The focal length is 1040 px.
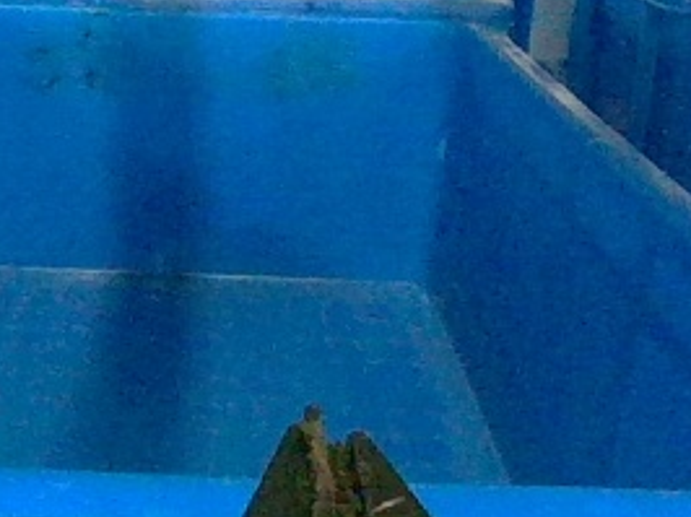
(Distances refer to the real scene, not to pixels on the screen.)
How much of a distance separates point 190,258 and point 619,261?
0.990 ft

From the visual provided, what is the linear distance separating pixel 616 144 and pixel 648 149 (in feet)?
1.014

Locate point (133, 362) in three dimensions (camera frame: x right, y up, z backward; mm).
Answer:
(-106, -52, -518)

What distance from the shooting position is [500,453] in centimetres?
47.2

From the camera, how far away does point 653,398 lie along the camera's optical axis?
31.9 centimetres

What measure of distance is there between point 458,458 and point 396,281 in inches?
6.27

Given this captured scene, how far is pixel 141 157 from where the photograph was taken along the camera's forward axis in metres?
0.568

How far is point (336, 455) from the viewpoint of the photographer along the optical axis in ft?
0.322

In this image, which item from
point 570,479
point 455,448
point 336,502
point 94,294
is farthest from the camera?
point 94,294

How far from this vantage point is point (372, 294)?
1.967 feet

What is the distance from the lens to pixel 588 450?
36.7cm

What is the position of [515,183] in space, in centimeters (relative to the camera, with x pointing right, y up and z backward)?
(7.2, 3.3, -46.5)

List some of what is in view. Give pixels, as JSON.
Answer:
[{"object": "large blue crate", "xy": [131, 484]}]

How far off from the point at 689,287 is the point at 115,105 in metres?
0.347

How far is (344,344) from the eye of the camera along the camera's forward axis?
1.814 feet

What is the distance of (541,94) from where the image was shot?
441 millimetres

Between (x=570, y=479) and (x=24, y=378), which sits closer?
(x=570, y=479)

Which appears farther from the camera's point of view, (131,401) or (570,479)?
(131,401)
